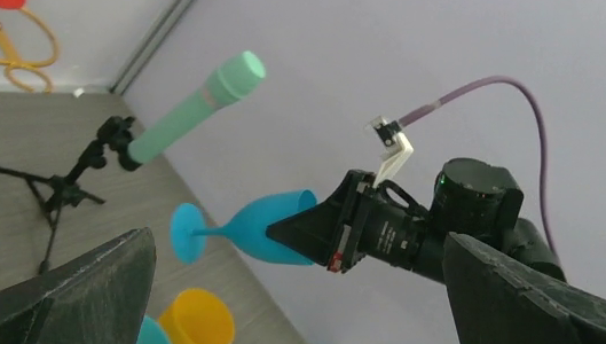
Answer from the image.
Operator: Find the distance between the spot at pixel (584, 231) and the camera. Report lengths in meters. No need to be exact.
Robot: Approximately 0.77 m.
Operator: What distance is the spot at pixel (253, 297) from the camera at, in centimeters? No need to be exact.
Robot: Approximately 94 cm.
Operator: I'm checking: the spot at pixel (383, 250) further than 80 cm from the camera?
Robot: No.
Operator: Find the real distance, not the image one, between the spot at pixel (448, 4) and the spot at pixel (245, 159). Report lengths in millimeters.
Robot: Approximately 475 mm.
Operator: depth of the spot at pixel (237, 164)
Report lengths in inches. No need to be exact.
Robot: Approximately 40 in.
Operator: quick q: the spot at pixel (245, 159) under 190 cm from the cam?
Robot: Yes.
